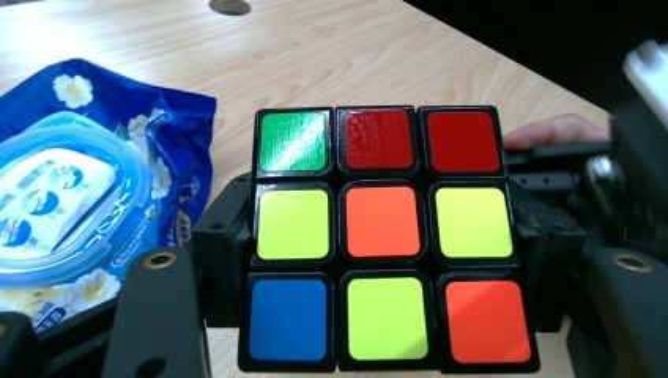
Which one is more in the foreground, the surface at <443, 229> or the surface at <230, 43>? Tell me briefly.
The surface at <443, 229> is closer to the camera.
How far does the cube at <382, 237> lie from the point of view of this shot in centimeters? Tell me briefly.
The cube at <382, 237> sits about 7.6 cm away.
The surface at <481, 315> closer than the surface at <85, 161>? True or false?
true
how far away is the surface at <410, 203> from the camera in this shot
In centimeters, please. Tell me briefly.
Depth: 7.8 cm.
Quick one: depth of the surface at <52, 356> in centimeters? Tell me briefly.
It's roughly 5.8 cm from the lens.
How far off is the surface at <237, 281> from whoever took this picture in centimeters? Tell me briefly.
It's roughly 7.4 cm from the lens.
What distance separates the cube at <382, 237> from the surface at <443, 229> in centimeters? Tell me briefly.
Around 1.4 cm.
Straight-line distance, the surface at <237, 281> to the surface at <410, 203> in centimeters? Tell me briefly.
approx 4.2 cm
